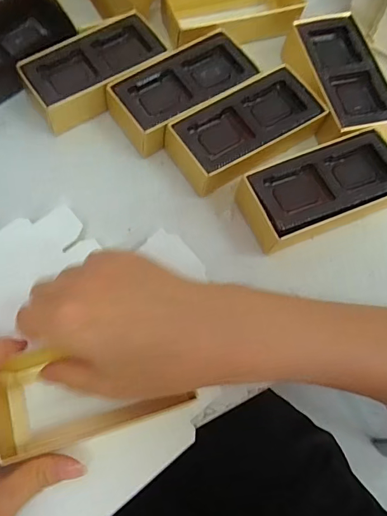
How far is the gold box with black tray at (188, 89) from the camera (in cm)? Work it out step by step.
Edges: (120, 128), (232, 41)
Physical size ≈ 11.7 cm
Apparent size = √((232 - 120)² + (128 - 41)²) = 142 px
Focal length ≈ 400 px
Distance from the camera = focal length × physical size / apparent size = 400 × 11.7 / 142 = 33.0 cm
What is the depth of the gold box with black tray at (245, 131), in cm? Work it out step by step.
Edges: (177, 166), (310, 91)
Physical size ≈ 12.2 cm
Apparent size = √((310 - 177)² + (166 - 91)²) = 153 px
Distance from the camera = focal length × physical size / apparent size = 400 × 12.2 / 153 = 31.9 cm
